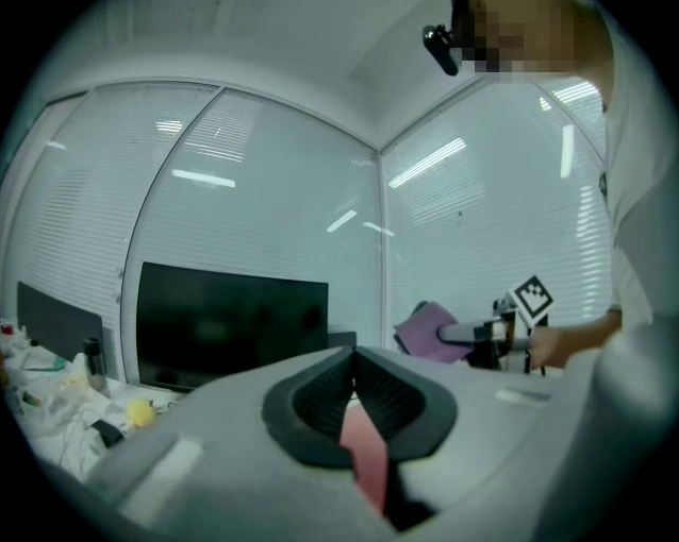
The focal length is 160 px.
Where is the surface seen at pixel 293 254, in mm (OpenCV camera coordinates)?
(-214, -76, 728)

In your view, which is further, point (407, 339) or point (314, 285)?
point (314, 285)

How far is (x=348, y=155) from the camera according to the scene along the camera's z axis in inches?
39.10

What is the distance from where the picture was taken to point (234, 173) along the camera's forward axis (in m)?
0.616

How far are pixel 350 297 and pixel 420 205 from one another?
2.160 ft

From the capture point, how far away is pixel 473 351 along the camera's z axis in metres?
0.191

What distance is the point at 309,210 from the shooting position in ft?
2.600

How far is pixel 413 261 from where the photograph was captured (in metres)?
0.834

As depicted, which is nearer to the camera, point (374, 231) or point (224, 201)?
point (224, 201)

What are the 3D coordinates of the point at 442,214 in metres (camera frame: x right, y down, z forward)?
(0.524, -0.293, 0.710)

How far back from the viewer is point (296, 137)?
0.801 m

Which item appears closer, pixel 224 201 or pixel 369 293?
pixel 224 201

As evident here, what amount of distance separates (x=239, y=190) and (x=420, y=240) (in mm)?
938

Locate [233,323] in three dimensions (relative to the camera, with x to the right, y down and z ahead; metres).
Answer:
(-0.322, 0.160, 0.429)

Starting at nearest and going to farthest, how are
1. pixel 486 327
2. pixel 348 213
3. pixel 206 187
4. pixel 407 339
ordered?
pixel 486 327, pixel 407 339, pixel 206 187, pixel 348 213

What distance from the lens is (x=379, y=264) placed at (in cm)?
98.9

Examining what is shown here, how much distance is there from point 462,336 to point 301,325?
0.466 meters

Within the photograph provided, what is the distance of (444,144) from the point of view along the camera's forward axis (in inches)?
26.94

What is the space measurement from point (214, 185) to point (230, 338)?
2.120 feet

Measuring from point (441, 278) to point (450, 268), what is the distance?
0.225ft

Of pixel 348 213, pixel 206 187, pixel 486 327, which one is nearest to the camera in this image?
pixel 486 327

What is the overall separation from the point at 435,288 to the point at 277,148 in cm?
112.2

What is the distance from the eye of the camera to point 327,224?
83.8 centimetres
